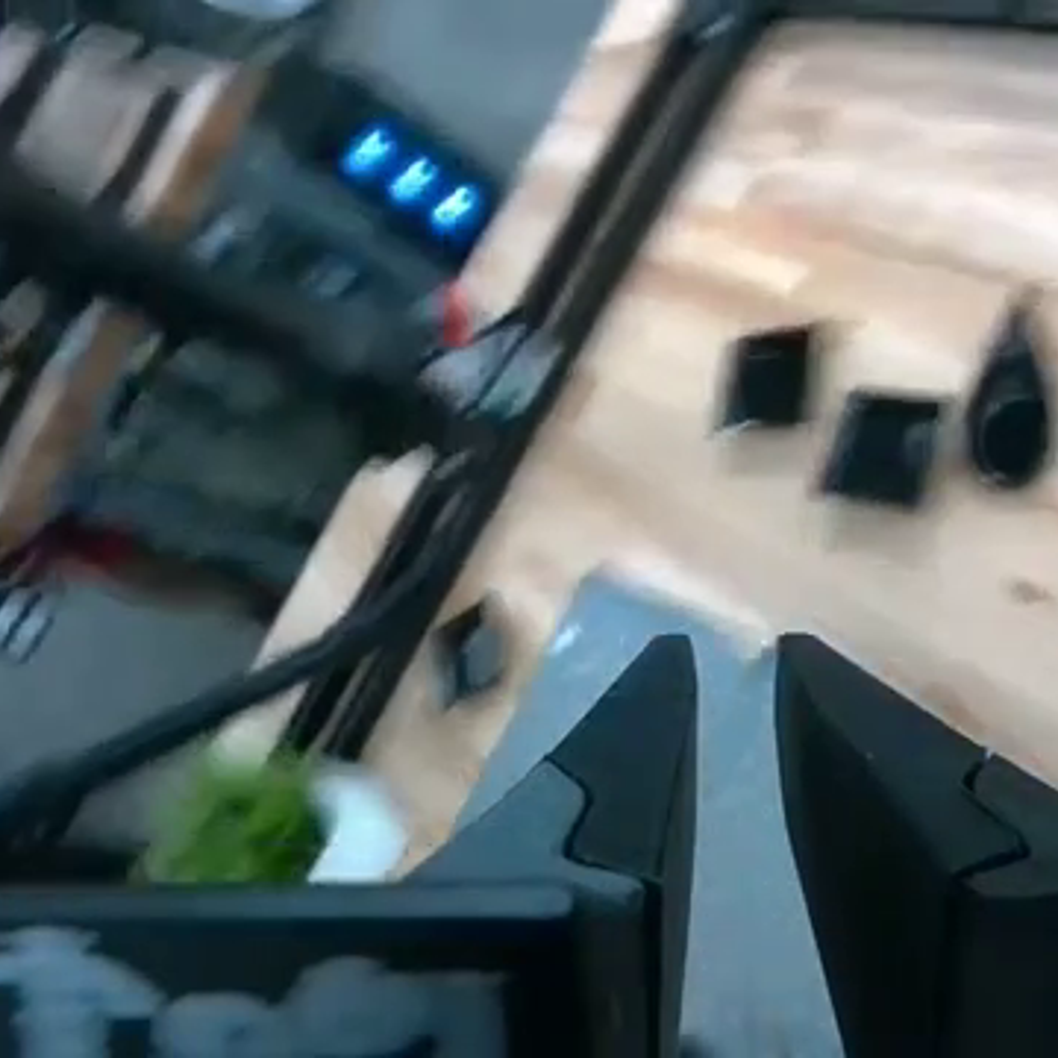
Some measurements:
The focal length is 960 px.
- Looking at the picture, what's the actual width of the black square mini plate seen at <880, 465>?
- 52 millimeters
